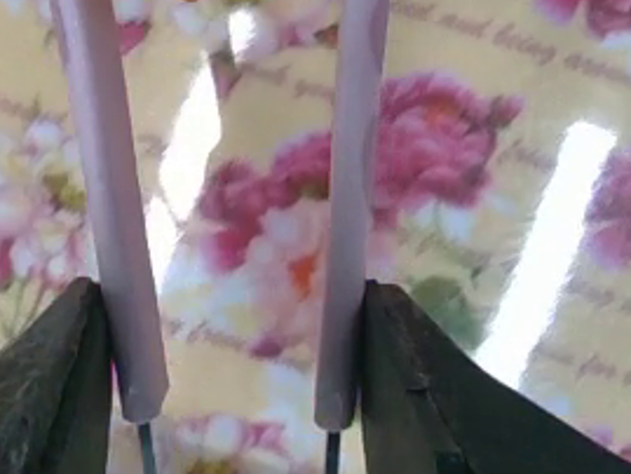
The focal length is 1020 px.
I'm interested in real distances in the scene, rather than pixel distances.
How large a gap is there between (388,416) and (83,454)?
32 mm

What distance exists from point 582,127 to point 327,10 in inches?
2.24

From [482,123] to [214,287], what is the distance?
0.066 metres

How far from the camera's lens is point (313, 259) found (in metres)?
0.215

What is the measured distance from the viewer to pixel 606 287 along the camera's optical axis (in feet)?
0.703

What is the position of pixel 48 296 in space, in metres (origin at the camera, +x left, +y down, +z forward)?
(0.058, 0.013, 0.220)

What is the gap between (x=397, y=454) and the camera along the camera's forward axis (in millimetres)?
104

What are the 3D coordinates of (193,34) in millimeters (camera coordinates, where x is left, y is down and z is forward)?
(25, -42, 205)

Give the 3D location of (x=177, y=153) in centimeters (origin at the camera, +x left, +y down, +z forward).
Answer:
(2.9, -1.8, 21.1)

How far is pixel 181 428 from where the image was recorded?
225 mm

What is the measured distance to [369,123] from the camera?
135 millimetres

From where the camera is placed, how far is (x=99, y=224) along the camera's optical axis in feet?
0.457

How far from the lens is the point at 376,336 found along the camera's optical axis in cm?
12.2

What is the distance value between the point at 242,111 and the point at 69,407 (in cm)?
11.6

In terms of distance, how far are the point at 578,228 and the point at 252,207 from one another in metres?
0.067

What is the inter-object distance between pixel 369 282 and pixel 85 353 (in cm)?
4.4

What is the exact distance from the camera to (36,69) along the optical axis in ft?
0.682

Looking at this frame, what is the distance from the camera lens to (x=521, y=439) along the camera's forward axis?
89mm
